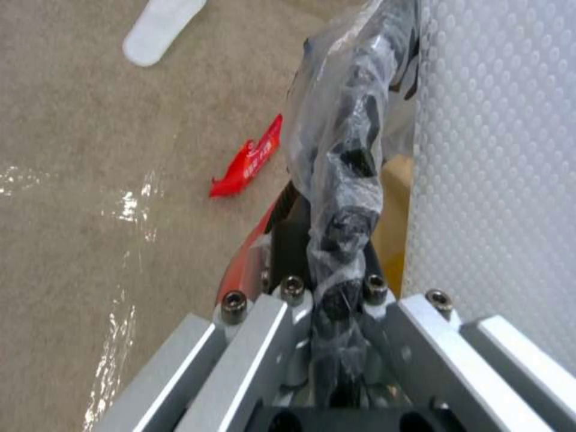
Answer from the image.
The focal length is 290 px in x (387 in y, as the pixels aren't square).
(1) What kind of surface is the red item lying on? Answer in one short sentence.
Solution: It is lying on a smooth, shiny grey-brown surface.
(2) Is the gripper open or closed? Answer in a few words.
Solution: Closed or nearly closed
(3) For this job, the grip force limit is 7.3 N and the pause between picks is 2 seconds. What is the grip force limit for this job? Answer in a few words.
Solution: 7.3 N
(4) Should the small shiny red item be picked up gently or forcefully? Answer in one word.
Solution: Gently
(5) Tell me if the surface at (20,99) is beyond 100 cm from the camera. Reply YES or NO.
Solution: NO
